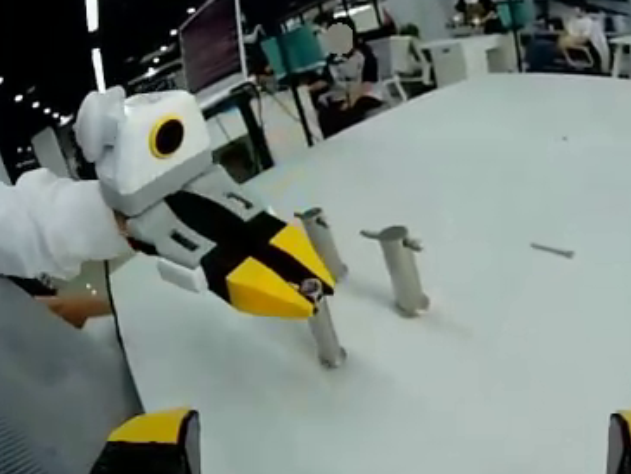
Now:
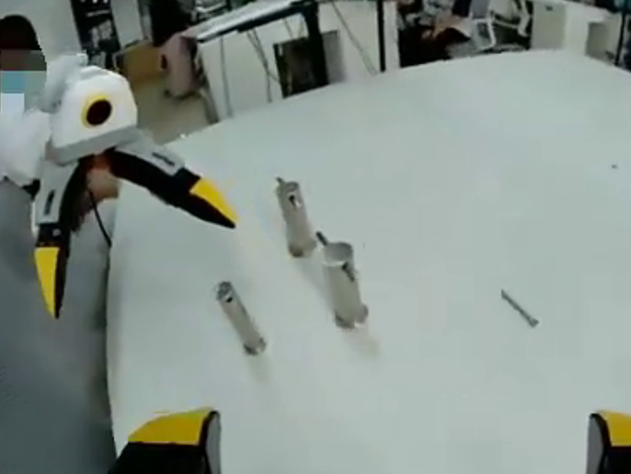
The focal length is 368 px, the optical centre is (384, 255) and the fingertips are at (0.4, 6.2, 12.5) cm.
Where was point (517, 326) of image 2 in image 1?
[557, 263]
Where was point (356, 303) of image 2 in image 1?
[418, 292]
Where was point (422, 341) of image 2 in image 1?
[489, 300]
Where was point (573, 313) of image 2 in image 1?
[593, 238]
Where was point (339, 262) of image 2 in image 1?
[398, 240]
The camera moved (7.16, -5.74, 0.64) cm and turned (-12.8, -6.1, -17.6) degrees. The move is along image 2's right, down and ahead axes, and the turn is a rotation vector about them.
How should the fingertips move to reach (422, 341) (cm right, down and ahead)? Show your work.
In image 1: (489, 300)
Lens distortion: small
Corrected for the turn = (489, 300) rotated by (12.8, 6.1, 17.6) degrees = (524, 255)
Shift in x = 524 - 422 = 102 px
Pixels from centre = 524 - 384 = 140 px
Depth = (focal length * move right - pixels from centre * move ahead) / shift = (368 * 7.16 - 140 * 0.64) / 102 = (2634.88 - 89.6) / 102 = 2545.28 / 102 = 25.0 cm
Right of the camera ~ 2.6 cm
Down from the camera ~ 6.0 cm
From the fingertips = (right, down, depth) - fingertips = (2.6, 6.0, 25.0) - (0.4, 6.2, 12.5) = (2.2, -0.2, 12.5) cm
Between the fingers? no
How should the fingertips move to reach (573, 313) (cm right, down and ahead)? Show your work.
In image 1: (593, 238)
Lens distortion: too large to triangulate
Depth by eye ~ 24.9 cm
Right of the camera ~ 14.2 cm
Down from the camera ~ 4.4 cm
From the fingertips = (right, down, depth) - fingertips = (14.2, 4.4, 24.9) - (0.4, 6.2, 12.5) = (13.8, -1.8, 12.4) cm
Between the fingers? no
